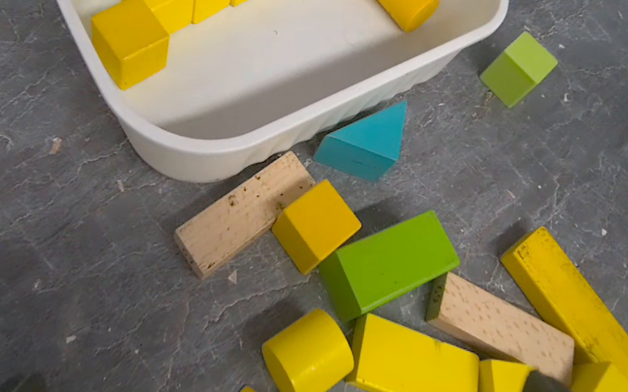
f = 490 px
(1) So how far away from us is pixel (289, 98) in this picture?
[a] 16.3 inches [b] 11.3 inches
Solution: b
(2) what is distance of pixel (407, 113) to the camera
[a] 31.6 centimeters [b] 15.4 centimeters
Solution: a
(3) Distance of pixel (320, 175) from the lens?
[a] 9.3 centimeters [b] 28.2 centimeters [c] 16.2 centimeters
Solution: b
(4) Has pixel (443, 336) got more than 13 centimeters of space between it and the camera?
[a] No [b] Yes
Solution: b
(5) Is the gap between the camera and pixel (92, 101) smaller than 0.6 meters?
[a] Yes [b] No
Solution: a
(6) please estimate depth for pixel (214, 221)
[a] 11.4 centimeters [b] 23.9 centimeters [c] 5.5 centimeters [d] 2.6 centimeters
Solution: b
